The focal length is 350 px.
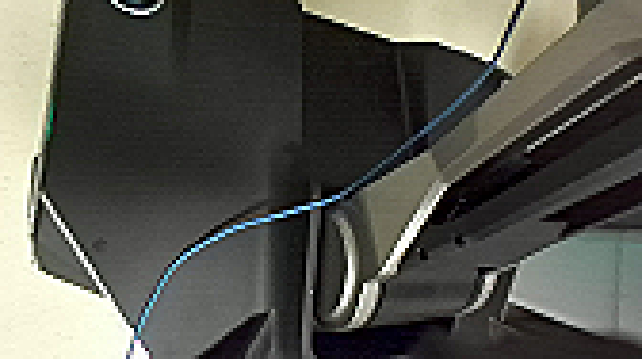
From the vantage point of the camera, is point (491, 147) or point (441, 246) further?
point (441, 246)

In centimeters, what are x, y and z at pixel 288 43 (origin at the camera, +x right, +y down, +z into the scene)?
(-3.6, -15.1, 38.5)

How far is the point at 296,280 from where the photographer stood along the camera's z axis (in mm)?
330

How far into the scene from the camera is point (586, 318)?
2.284 feet

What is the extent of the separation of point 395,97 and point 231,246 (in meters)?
0.319

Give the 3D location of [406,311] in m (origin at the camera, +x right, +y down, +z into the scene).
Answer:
(0.080, 0.123, 0.323)

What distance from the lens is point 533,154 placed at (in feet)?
0.734

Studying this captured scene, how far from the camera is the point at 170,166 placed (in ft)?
1.041

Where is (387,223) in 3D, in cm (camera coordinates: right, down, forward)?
(5.7, 3.8, 29.7)

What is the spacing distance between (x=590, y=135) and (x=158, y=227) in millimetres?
325

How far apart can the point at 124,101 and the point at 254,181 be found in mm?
135

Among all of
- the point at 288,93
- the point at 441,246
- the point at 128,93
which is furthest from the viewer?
the point at 288,93

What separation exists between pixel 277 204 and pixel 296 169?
4.2cm

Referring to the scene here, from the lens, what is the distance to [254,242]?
333 mm

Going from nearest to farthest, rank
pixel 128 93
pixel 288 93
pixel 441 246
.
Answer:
pixel 441 246 < pixel 128 93 < pixel 288 93

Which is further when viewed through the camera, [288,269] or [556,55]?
[288,269]

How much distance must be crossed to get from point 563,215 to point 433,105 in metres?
0.284

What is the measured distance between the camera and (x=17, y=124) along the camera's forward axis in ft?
1.677

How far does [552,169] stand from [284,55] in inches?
11.32

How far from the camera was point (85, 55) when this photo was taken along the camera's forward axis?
30.0cm

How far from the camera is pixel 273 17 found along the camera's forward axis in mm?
383

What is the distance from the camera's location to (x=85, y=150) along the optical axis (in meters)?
0.292

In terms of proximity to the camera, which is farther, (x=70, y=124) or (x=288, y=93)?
(x=288, y=93)
